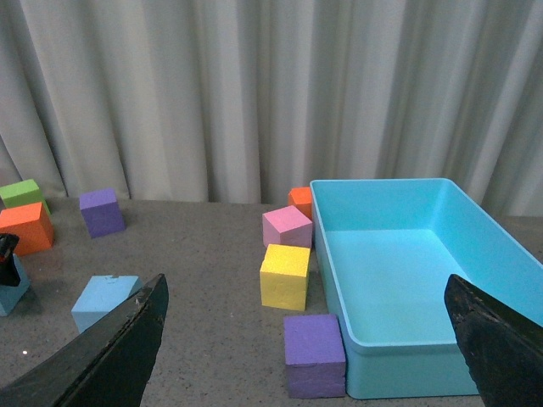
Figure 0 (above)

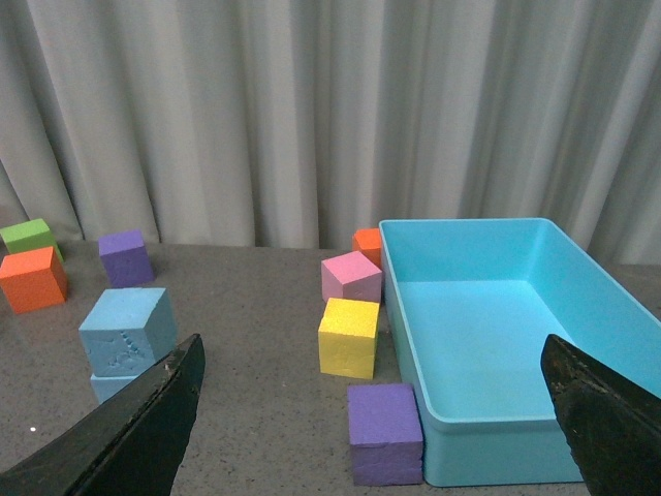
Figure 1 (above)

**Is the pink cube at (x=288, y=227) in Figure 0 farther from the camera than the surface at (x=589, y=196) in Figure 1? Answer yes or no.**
no

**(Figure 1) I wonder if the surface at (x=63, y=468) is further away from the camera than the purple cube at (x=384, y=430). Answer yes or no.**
no

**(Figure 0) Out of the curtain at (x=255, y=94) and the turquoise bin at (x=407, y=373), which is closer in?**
turquoise bin

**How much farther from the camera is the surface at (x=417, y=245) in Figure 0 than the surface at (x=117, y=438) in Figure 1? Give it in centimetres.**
50.9

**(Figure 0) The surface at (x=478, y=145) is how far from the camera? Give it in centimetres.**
63.8

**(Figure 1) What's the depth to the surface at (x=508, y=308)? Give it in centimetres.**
55.7

